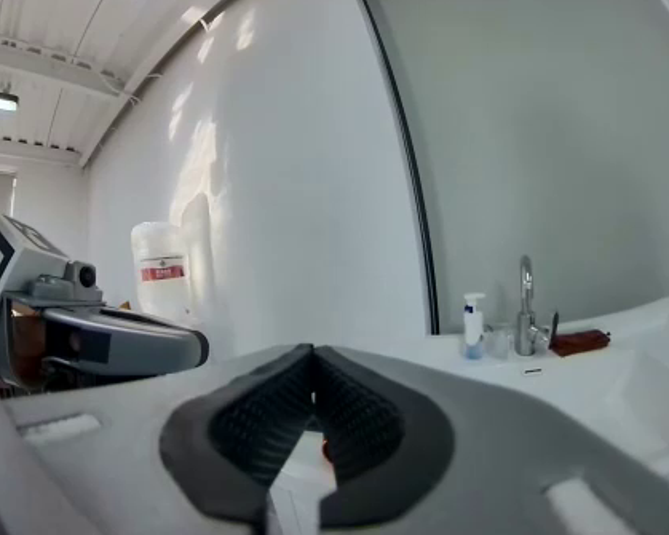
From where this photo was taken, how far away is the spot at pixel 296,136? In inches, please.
About 32.9 inches.
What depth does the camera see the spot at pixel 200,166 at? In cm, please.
About 110.1 centimeters.
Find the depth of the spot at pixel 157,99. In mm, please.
About 1328 millimeters.
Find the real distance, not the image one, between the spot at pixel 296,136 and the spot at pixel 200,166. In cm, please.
About 64.1 centimeters.
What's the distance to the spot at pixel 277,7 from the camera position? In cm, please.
About 79.5 centimeters.
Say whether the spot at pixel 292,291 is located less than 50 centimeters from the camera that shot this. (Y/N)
N.
